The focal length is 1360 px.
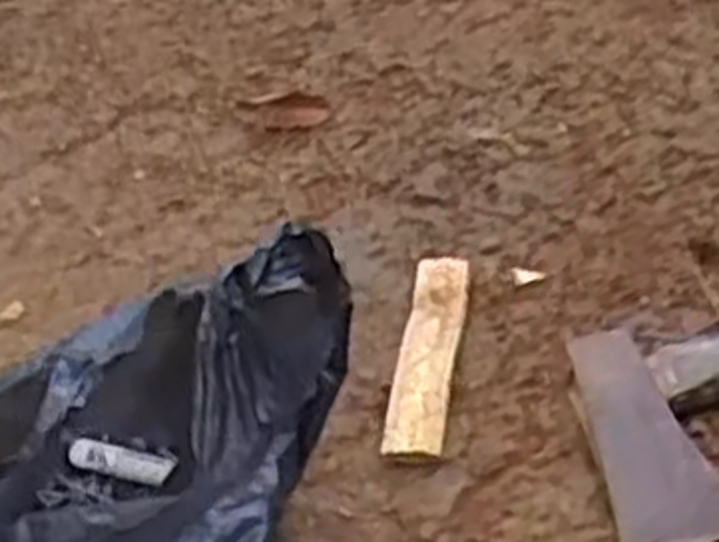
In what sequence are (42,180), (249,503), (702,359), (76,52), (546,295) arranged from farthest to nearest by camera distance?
(76,52) → (42,180) → (546,295) → (702,359) → (249,503)

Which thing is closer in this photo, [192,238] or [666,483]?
[666,483]

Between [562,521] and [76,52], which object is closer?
[562,521]

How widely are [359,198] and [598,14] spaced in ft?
0.814

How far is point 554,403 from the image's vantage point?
747 mm

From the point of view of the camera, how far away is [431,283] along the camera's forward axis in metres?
0.791

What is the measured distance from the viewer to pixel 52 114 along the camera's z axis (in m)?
0.931

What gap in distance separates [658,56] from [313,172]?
0.261 metres

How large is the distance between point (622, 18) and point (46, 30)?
0.417 meters

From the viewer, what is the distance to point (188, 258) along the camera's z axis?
835 mm

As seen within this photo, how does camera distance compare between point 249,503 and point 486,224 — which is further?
point 486,224

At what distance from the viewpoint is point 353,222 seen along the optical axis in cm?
84.8

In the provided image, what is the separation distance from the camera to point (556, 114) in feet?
2.970

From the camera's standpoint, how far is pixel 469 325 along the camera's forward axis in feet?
2.554

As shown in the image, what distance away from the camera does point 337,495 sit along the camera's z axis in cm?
70.9

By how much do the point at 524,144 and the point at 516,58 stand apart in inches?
3.40

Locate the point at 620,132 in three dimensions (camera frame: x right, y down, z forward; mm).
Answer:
(172, -91, 894)

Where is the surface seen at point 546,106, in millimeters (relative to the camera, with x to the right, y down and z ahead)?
(126, -110, 910)

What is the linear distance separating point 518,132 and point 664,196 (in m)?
0.104

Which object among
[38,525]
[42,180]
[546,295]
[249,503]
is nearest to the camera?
[38,525]

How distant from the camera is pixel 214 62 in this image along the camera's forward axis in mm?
967

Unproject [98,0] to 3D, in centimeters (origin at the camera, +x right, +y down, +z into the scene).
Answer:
(-19.7, -20.4, 101.9)
